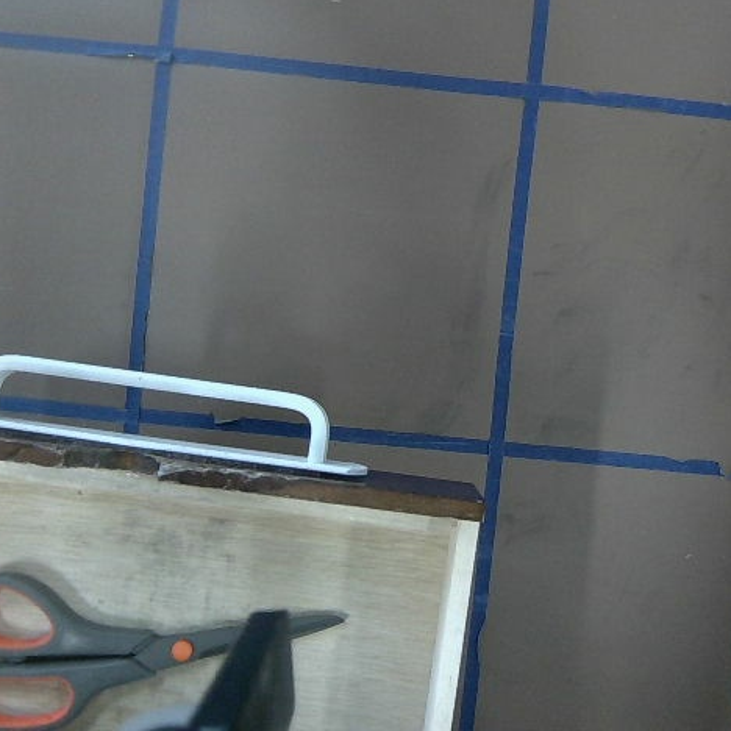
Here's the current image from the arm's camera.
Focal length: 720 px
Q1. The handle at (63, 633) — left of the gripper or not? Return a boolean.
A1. true

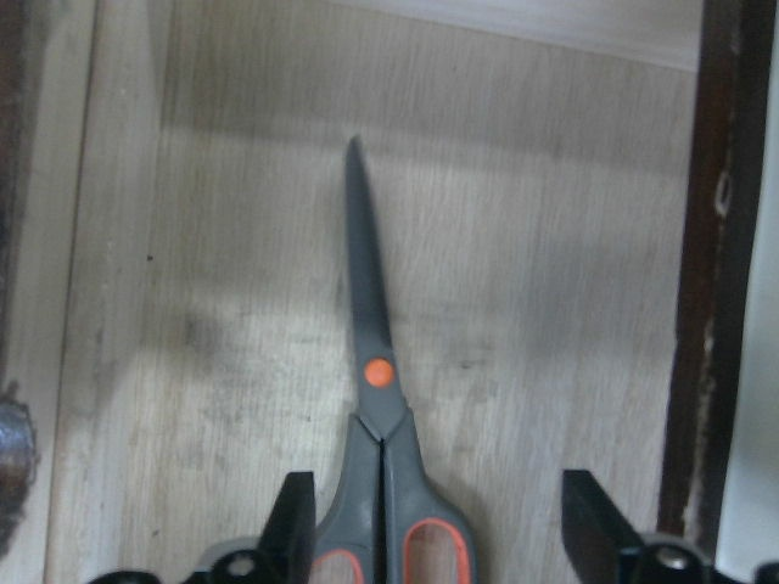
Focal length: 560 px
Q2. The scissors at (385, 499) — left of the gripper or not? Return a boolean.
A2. true

